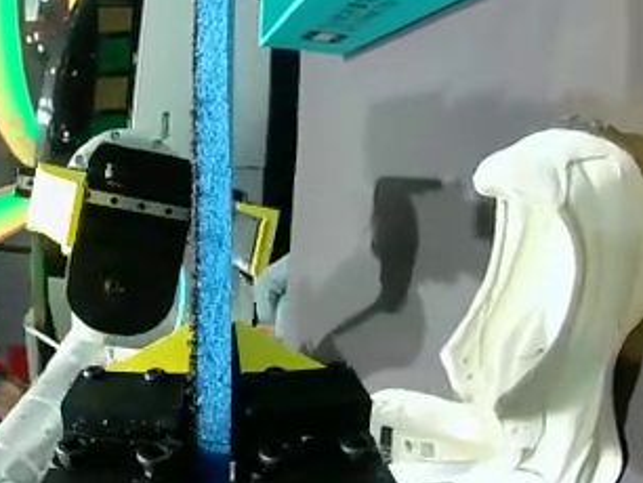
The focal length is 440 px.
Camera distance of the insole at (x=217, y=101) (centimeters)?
7 centimeters
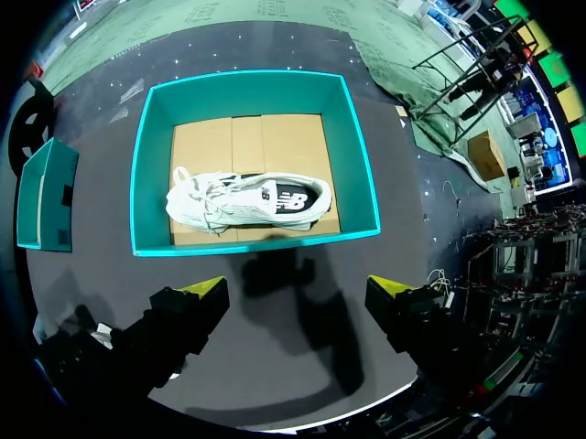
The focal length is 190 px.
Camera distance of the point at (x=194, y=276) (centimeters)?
33 centimeters
